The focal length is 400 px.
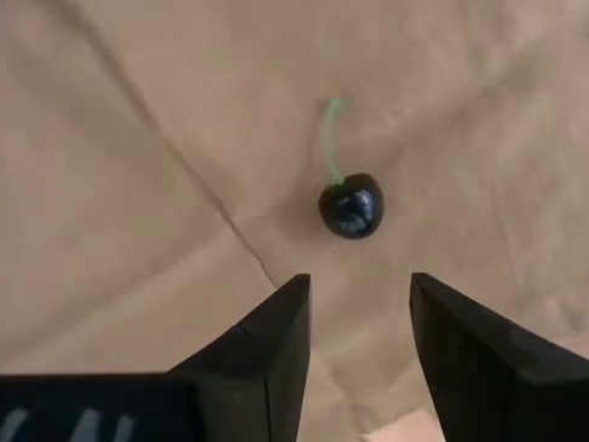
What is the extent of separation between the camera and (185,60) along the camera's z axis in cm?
16.3

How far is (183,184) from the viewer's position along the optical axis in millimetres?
175

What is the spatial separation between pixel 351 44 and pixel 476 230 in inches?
3.61

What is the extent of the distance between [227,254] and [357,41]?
0.341 ft

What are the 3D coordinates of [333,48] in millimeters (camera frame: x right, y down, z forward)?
(15, -67, 154)

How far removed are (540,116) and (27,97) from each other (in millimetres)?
211

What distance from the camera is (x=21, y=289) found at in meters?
0.197

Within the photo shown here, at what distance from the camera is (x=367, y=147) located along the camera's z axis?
6.35 inches

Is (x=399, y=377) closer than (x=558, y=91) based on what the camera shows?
No

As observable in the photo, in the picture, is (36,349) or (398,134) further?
(36,349)

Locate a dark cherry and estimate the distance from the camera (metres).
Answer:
(350, 205), 0.150 metres

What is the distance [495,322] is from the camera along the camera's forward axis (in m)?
0.072

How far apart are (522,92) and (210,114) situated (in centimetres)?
12.5

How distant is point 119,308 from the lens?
0.632 feet

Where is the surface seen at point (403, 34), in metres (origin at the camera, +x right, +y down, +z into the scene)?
(0.042, -0.072, 0.150)

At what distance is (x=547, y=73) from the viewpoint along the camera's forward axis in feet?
0.479

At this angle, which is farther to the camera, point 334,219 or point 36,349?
point 36,349

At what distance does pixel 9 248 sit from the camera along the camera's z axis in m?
0.193
